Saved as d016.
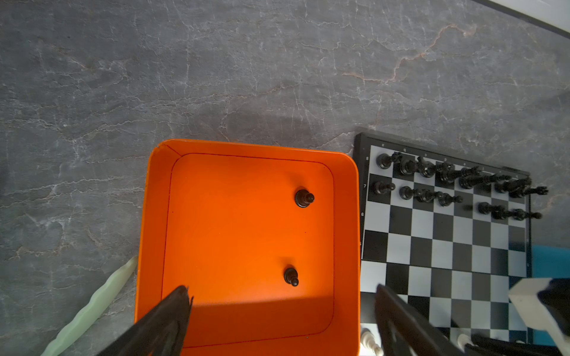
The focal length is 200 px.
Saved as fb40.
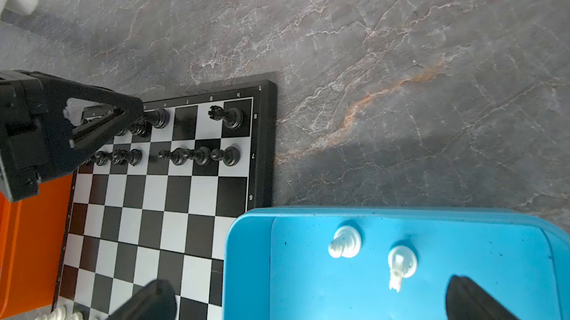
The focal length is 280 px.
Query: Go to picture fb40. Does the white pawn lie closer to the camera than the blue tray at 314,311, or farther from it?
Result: farther
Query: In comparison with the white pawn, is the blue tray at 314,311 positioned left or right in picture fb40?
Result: right
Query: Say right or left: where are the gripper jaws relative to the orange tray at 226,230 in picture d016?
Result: right
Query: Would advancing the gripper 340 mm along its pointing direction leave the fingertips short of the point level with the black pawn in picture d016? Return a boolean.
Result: false
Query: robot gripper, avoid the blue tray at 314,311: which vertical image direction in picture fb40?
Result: up
